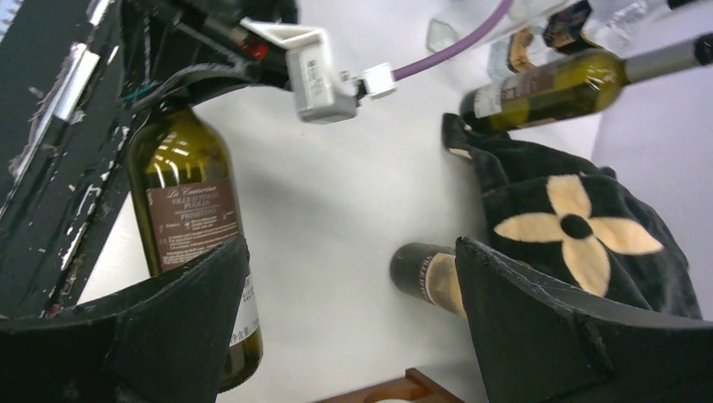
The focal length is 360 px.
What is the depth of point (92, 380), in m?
0.062
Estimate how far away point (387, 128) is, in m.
0.504
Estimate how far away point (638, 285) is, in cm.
38.2
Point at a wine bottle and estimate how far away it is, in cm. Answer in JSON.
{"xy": [424, 276], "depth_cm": 43.2}
